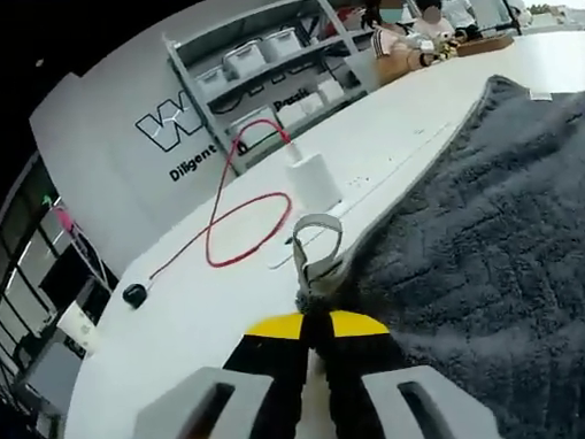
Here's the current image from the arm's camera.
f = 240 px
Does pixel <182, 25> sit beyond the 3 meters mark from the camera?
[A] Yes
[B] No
B
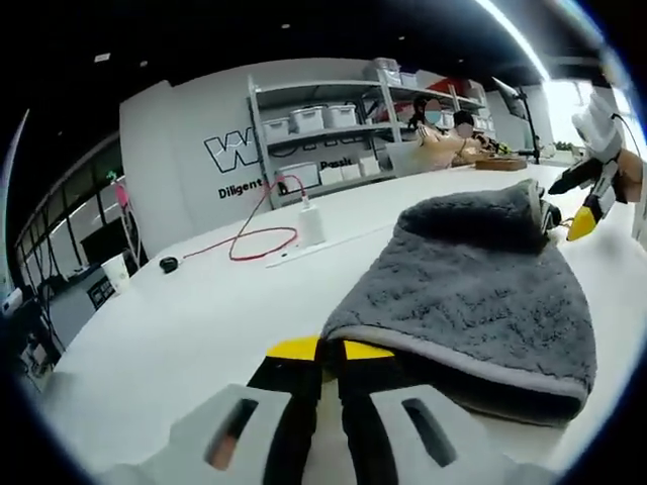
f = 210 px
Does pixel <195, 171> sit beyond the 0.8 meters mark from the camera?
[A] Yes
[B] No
A
